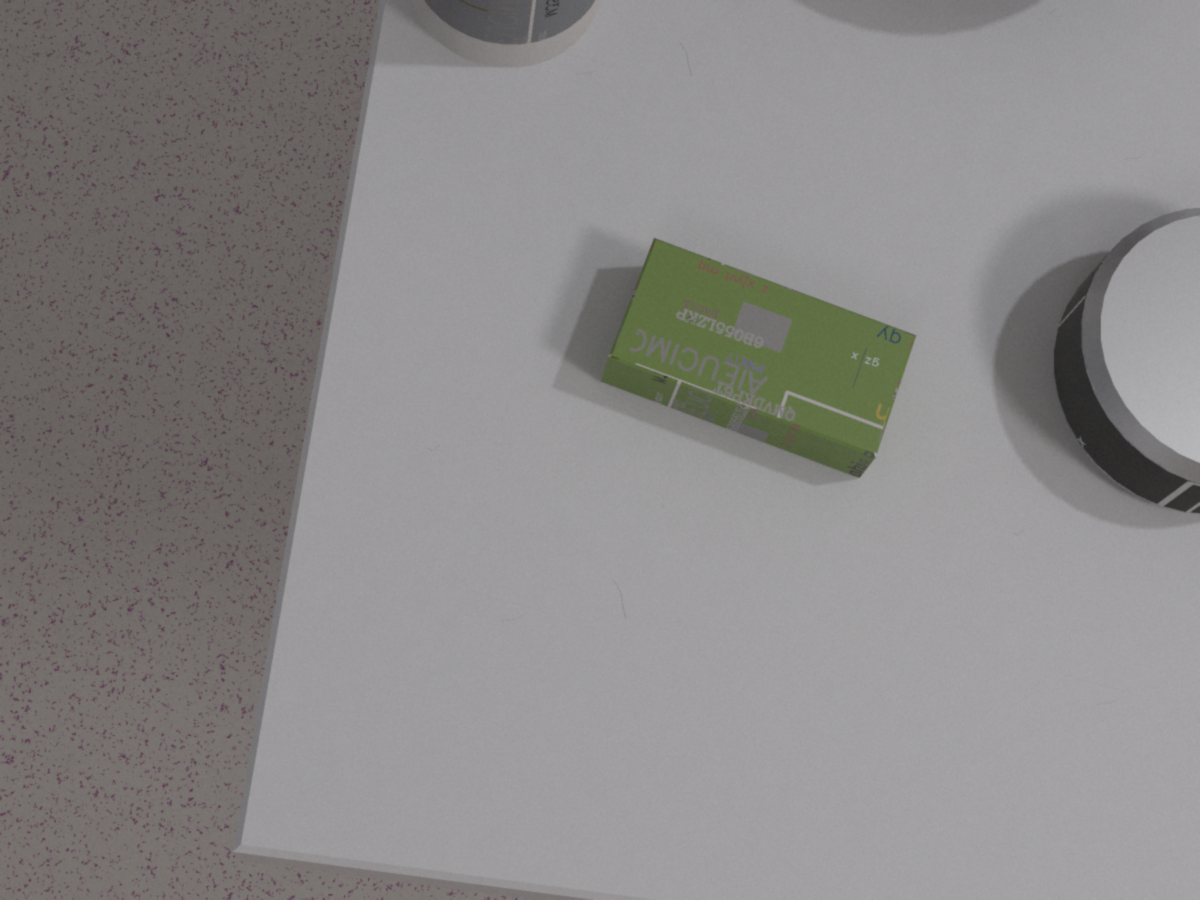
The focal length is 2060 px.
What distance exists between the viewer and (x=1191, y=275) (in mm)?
586

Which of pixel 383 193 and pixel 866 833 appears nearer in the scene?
pixel 866 833

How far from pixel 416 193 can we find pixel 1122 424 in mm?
214

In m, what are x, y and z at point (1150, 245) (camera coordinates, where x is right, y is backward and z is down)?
(0.157, -0.588, -0.058)

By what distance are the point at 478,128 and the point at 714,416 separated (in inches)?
4.48

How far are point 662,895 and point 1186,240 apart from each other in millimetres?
237

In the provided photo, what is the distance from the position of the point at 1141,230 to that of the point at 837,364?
97 mm

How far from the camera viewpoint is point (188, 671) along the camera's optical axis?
1476 millimetres

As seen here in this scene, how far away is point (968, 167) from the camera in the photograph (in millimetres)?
628

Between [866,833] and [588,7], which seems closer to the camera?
[866,833]

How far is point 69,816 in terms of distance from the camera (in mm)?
1440

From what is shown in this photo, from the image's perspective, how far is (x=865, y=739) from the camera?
0.57 meters

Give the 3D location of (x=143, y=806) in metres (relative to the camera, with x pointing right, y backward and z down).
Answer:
(-0.320, -1.446, 0.250)

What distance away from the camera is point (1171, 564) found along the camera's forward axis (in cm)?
59.8

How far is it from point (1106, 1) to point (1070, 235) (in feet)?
0.27

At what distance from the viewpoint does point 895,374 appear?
1.911 feet

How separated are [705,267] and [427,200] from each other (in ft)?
0.28

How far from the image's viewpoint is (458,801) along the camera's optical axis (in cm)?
55.9

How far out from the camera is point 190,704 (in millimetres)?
1470

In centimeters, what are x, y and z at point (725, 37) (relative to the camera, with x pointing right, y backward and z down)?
(3.8, -63.3, -12.7)
